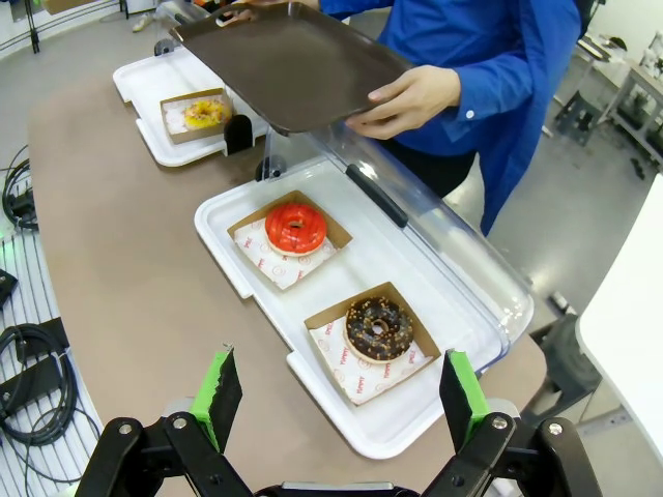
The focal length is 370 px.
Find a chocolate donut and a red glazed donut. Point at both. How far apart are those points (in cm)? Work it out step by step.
Chocolate donut: pixel (380, 346), depth: about 46.7 cm
Red glazed donut: pixel (295, 227), depth: about 55.6 cm
Difference in the image plane: about 19.7 cm
Depth difference = 55.6 - 46.7 = 8.9 cm
Straight-line distance = sqrt(difference in the image plane^2 + depth difference^2) = sqrt(19.7^2 + 8.9^2) = 21.6 cm
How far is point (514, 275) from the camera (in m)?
0.40
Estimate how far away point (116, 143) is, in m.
0.65
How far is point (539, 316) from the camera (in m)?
1.69
